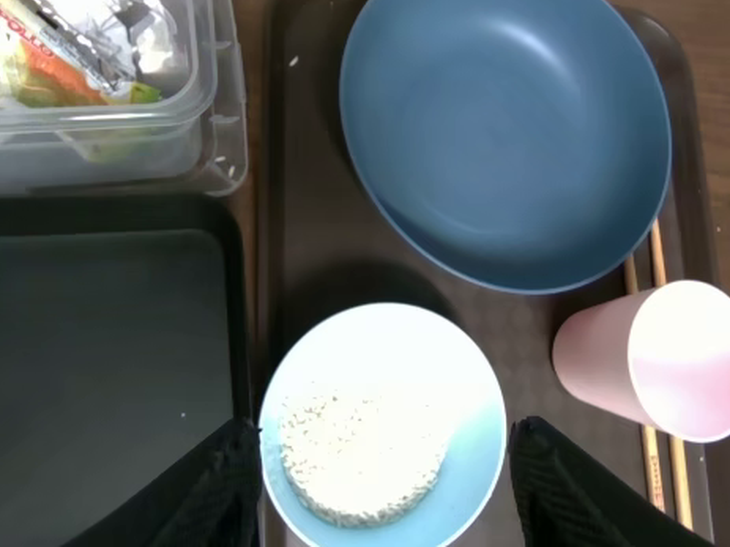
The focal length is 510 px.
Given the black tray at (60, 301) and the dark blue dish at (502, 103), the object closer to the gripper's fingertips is the black tray.
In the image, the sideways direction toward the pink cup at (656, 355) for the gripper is right.
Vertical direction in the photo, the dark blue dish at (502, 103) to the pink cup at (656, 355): down.
